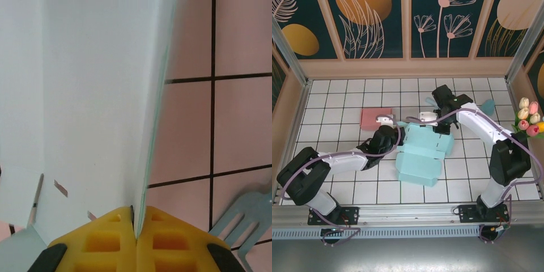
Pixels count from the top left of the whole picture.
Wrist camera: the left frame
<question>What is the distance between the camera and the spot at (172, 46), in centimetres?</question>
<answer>around 19.9 centimetres</answer>
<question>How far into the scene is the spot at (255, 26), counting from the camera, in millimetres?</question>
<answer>around 213 millimetres</answer>
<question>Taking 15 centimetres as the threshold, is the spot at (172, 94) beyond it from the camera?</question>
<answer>yes</answer>
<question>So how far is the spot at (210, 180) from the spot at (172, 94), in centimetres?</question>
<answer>around 10.1 centimetres</answer>
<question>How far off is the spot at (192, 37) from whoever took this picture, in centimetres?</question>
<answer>around 20.1 centimetres</answer>
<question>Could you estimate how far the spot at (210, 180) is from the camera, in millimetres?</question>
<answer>around 238 millimetres</answer>
